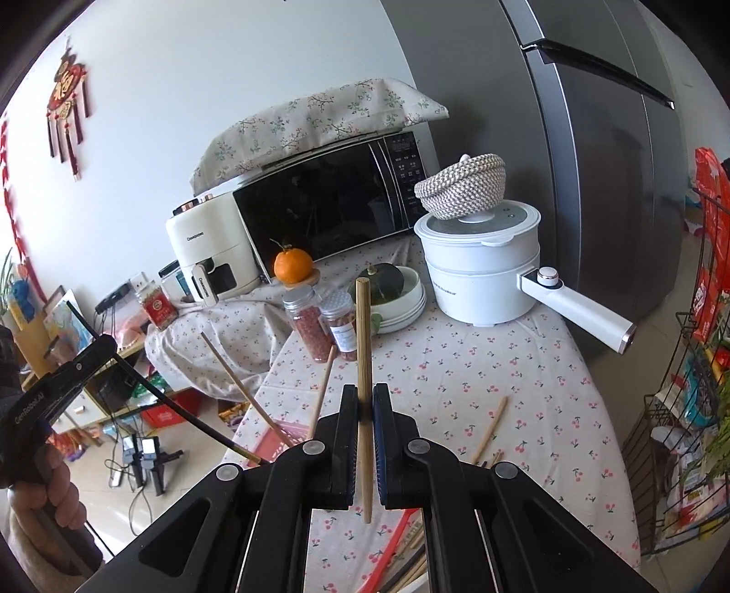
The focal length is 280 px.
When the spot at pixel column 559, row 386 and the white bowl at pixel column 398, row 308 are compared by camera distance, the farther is the white bowl at pixel column 398, row 308.
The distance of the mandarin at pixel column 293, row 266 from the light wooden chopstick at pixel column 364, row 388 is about 47cm.
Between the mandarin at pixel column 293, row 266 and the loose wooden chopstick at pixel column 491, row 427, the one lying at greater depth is the mandarin.
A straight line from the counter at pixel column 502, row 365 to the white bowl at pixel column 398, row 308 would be 21cm long.
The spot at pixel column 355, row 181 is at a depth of 59cm.
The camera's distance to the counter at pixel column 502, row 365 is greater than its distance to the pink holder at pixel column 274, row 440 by 9cm.
